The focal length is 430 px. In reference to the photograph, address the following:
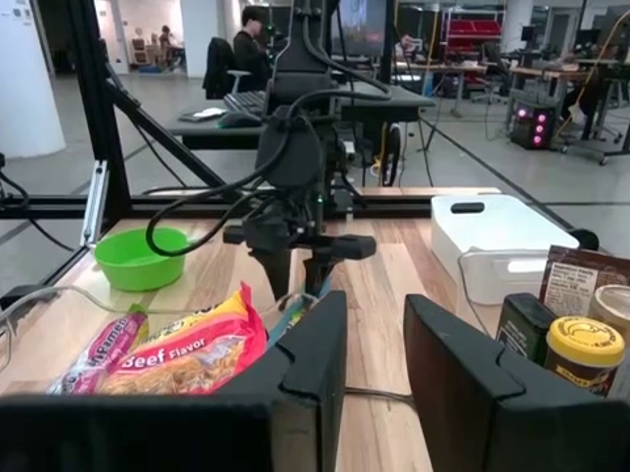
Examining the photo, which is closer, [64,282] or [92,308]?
[92,308]

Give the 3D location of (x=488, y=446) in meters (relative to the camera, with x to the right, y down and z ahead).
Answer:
(0.025, 0.030, 0.059)

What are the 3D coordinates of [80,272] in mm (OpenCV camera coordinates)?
(-329, 51, 615)

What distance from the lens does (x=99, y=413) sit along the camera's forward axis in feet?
0.117

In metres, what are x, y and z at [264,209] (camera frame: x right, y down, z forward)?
(-0.052, -0.028, 0.446)

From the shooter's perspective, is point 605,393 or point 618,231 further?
point 618,231

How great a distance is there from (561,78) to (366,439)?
5.197 m

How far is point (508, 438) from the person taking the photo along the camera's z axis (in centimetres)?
5.4

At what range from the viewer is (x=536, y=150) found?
15.511 ft

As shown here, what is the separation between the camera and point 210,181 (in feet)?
2.520

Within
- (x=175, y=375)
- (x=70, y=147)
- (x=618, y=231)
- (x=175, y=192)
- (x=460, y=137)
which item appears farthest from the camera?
(x=460, y=137)

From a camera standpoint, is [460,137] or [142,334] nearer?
[142,334]

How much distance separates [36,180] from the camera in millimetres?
3407

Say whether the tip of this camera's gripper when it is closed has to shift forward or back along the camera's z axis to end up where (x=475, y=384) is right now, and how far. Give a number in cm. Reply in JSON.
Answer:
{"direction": "back", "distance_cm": 4.6}

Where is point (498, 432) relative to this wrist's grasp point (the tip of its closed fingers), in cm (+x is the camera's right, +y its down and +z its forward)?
(0.9, 0.8, -5.2)

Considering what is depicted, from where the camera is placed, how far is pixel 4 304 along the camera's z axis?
54.5 cm

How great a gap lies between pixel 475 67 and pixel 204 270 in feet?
16.761

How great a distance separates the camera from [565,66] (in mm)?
4225

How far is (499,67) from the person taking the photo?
4852 millimetres

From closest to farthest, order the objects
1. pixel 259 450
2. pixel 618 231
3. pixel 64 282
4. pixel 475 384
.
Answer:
pixel 259 450 → pixel 475 384 → pixel 64 282 → pixel 618 231

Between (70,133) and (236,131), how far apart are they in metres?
4.426

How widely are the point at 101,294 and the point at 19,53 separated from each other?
3.949 meters

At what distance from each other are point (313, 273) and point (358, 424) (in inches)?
6.79

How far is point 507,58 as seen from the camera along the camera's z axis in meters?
4.809

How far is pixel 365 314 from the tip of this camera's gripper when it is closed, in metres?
0.423

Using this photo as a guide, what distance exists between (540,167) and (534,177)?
0.409 metres

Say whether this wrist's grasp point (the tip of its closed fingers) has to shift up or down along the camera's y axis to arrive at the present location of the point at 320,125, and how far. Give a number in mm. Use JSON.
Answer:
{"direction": "up", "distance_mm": 134}
